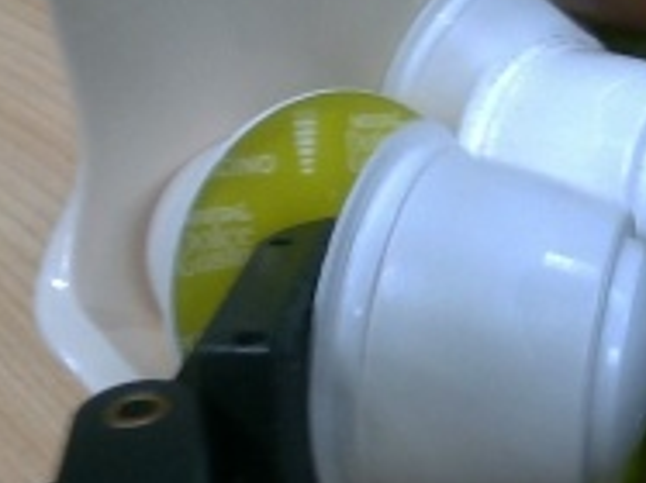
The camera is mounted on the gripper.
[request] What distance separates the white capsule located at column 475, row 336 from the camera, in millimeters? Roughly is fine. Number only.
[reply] 77
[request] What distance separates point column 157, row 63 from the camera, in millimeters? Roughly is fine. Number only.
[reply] 105
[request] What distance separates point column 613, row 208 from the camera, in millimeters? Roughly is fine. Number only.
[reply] 84
